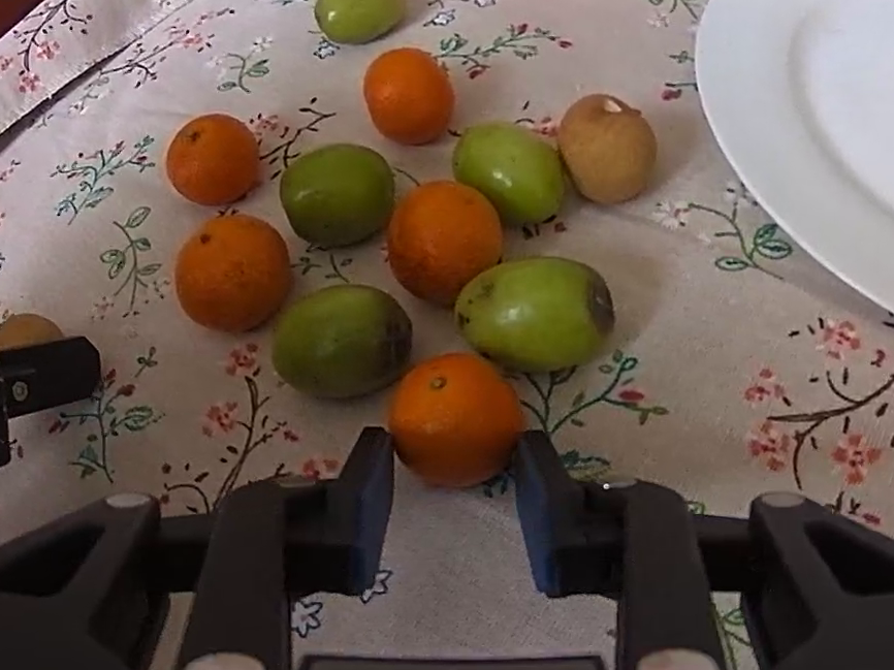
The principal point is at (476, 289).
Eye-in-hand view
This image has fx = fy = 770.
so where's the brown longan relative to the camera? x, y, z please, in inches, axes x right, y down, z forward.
(1.7, -1.3, 8.0)
